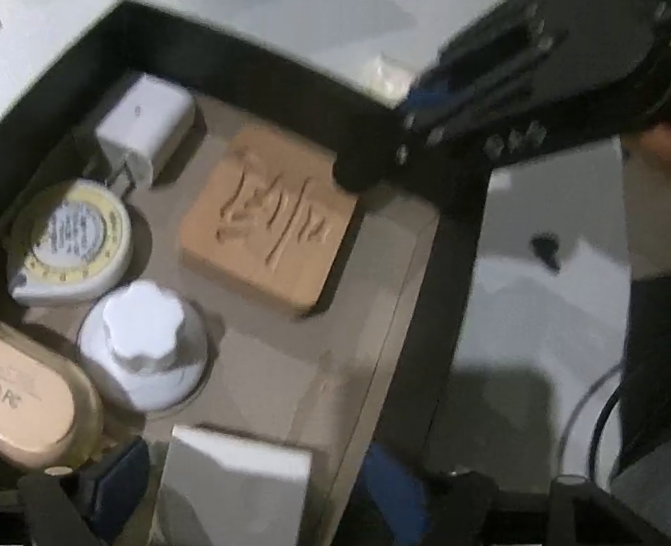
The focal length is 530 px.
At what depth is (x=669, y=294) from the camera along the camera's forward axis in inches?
11.77

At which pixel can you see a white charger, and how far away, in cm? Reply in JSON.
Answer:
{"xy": [145, 119], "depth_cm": 21.8}

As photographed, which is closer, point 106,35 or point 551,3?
point 551,3

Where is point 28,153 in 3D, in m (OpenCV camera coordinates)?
(-0.120, -0.051, 0.182)

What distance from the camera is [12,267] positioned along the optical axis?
18.2cm

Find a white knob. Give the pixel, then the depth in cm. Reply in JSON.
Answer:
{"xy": [145, 349], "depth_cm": 16.8}

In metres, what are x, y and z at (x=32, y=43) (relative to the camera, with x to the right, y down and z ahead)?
(-0.171, -0.141, 0.252)

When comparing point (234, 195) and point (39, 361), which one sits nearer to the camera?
point (39, 361)

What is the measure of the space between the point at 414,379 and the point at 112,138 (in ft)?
0.523

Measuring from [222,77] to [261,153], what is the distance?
0.040 m

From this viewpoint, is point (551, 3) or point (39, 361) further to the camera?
point (551, 3)

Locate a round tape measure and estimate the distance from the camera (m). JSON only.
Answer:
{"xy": [72, 239], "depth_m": 0.194}

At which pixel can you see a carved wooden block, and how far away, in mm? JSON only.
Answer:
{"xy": [270, 218], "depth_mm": 225}

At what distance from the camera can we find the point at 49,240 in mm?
191

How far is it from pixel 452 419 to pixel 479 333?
50 mm

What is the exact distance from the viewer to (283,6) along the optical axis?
1.073ft

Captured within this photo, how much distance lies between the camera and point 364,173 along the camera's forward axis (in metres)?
0.226

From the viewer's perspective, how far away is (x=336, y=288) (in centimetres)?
24.5

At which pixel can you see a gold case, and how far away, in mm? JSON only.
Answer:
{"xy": [5, 394], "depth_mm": 142}

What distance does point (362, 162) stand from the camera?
0.224m

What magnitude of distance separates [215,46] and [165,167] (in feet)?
0.213

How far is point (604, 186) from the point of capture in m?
0.367
